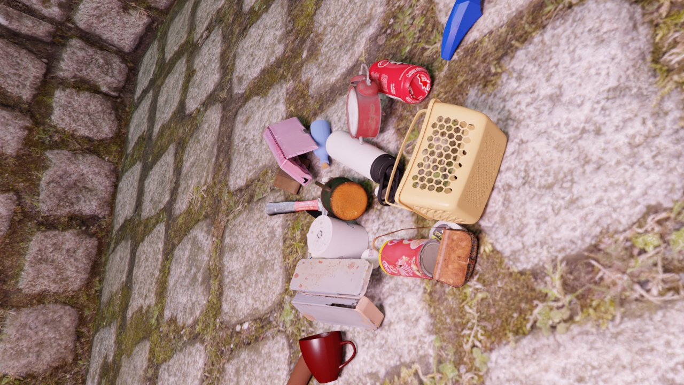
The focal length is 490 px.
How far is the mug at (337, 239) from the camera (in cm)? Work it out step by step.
Endpoints: (306, 236), (368, 236)
Actual size ≈ 13.1 cm
Apparent size = 368 − 306 = 62 px
Depth = focal length × actual size / apparent size = 490 × 13.1 / 62 = 103.5 cm
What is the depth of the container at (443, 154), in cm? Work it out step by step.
Endpoints: (465, 107), (428, 219)
Actual size ≈ 19.9 cm
Apparent size = √((465 − 428)² + (219 − 107)²) = 118 px
Depth = focal length × actual size / apparent size = 490 × 19.9 / 118 = 82.6 cm
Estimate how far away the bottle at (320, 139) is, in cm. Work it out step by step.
Endpoints: (319, 119), (325, 168)
Actual size ≈ 12.2 cm
Apparent size = √((325 − 319)² + (168 − 119)²) = 49 px
Depth = focal length × actual size / apparent size = 490 × 12.2 / 49 = 122.0 cm
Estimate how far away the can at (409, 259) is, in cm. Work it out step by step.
Endpoints: (379, 259), (436, 259)
Actual size ≈ 10.0 cm
Apparent size = 436 − 379 = 57 px
Depth = focal length × actual size / apparent size = 490 × 10.0 / 57 = 86.0 cm
